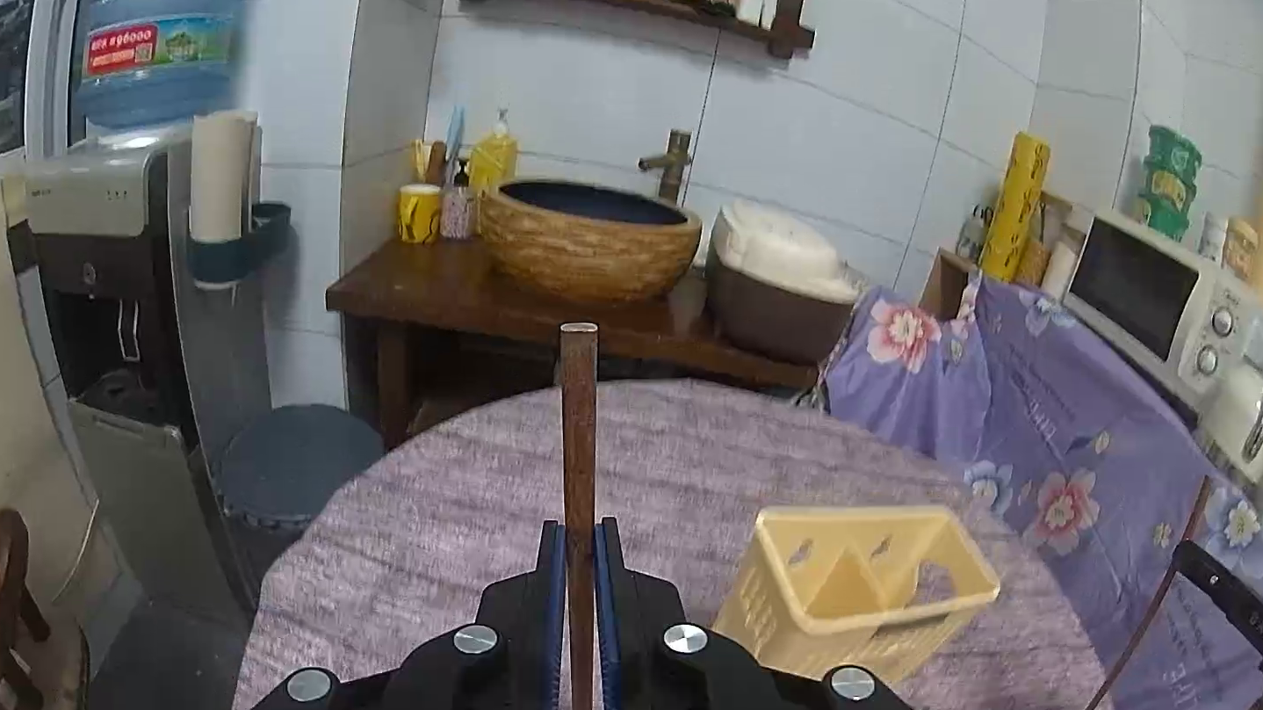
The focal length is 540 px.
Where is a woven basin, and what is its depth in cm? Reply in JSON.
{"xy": [566, 238], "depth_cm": 75.3}
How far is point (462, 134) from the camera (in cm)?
104.6
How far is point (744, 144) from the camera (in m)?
1.052
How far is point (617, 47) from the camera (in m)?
0.956
